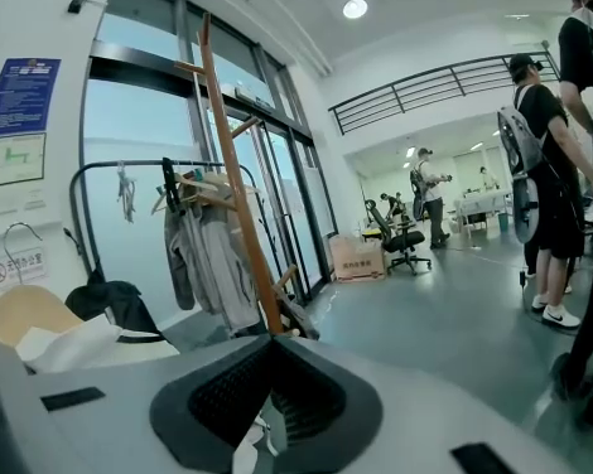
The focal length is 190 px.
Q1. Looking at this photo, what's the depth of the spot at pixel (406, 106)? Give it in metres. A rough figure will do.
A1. about 3.68 metres

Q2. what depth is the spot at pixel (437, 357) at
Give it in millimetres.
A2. about 1037 millimetres

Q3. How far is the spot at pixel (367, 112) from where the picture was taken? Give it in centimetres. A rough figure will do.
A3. about 404 centimetres

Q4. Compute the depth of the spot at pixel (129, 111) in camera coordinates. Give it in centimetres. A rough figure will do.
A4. about 91 centimetres

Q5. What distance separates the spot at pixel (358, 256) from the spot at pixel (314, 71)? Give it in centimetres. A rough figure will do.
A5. about 468 centimetres

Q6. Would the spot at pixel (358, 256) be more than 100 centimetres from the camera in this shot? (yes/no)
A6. yes

